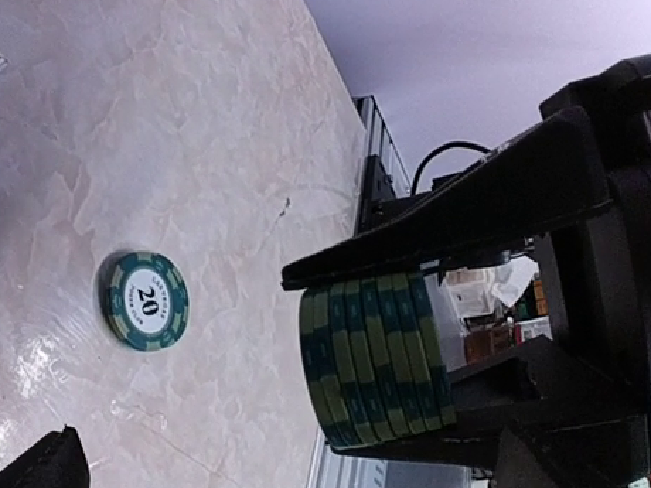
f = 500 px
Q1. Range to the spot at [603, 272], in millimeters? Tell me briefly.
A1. Relative to the camera, the spot at [603, 272] sits at a depth of 104 mm.

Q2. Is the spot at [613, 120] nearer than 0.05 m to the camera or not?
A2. no

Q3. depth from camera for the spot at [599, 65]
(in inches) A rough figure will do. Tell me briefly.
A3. Seen from the camera, the spot at [599, 65] lies at a depth of 22 in.

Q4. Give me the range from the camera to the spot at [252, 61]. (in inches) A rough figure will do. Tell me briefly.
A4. The spot at [252, 61] appears at a camera distance of 13 in.

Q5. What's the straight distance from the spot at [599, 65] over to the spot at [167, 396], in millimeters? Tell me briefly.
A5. The Euclidean distance from the spot at [599, 65] to the spot at [167, 396] measures 617 mm.

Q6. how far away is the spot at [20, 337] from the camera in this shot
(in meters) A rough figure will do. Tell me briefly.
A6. The camera sees the spot at [20, 337] at a depth of 0.14 m.

